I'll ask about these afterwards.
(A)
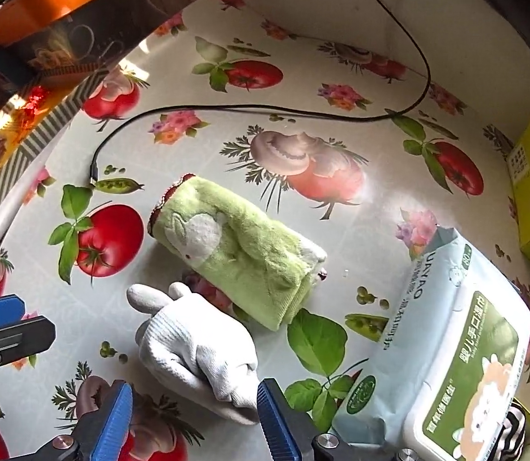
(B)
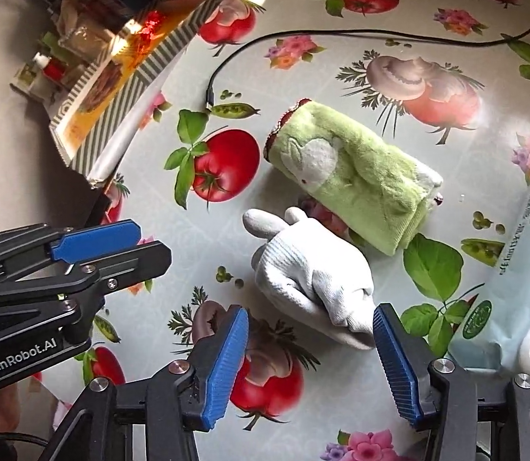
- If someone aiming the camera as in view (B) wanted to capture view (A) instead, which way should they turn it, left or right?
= right
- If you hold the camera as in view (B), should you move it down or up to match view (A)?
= up
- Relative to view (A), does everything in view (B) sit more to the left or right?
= right
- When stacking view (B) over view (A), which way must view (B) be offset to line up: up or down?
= down
